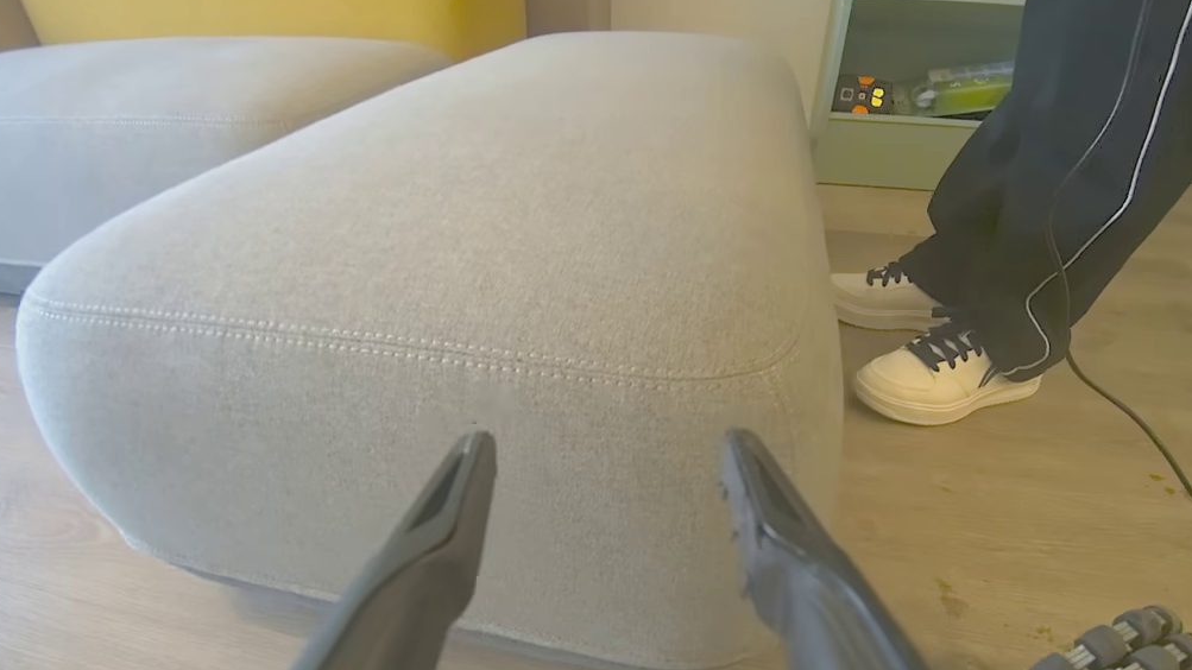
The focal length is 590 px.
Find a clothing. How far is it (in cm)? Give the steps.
Location: (1070, 174)
Edges: (1003, 101), (1188, 185)
Size in pixels = √((1188 − 1003)² + (185 − 101)²) = 203 px
Actual size ≈ 19.9 cm
Depth = focal length × actual size / size in pixels = 590 × 19.9 / 203 = 57.8 cm
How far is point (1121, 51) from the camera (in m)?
0.481
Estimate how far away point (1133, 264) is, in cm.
112.1
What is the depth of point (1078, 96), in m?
0.527
